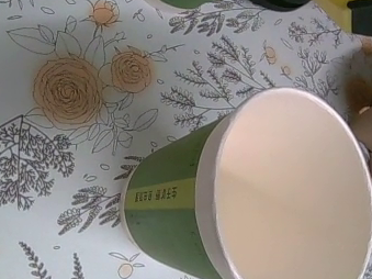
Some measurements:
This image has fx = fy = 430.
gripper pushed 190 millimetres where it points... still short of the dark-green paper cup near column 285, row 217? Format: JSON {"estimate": false}
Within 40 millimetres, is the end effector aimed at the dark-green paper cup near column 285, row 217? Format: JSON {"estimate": false}
